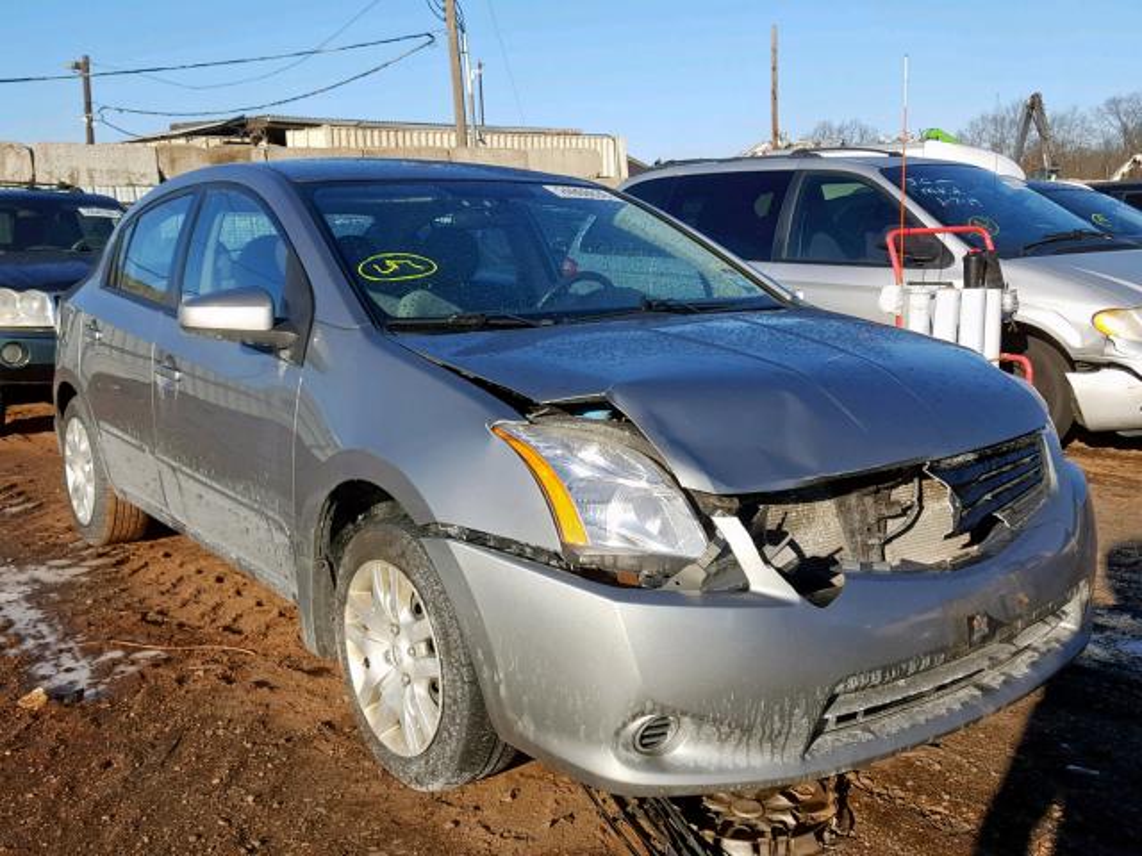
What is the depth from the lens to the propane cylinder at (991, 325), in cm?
590.2
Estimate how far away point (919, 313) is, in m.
5.996
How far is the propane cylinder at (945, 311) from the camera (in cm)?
587.5
